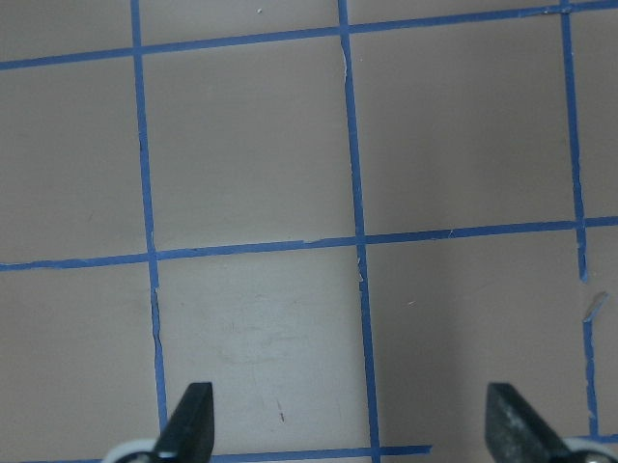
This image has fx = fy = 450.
**I'm checking: point column 530, row 125 further than 25 cm from the camera? True or false?**
true

**How much is the distance from point column 536, row 52 to point column 166, row 127 in cm? A rough figure will do.**
roughly 42 cm

**What is the depth value of point column 112, row 144 in cm? A rough figure will do.**
roughly 52 cm

**i need the depth for point column 487, row 245
In cm, please. A rough figure will do.**
roughly 50 cm

**Give me the depth of point column 422, row 35. In cm, please. A rough figure will do.**
roughly 50 cm

**Estimate the distance between the camera and point column 166, row 127. In cm, please. A rough figure will do.**
roughly 52 cm

**What's the camera's distance to point column 470, row 47 in cm? A rough figure will do.**
roughly 50 cm

**Can you tell how far point column 536, row 52 is from the camera in cm? A rough figure will do.**
roughly 49 cm

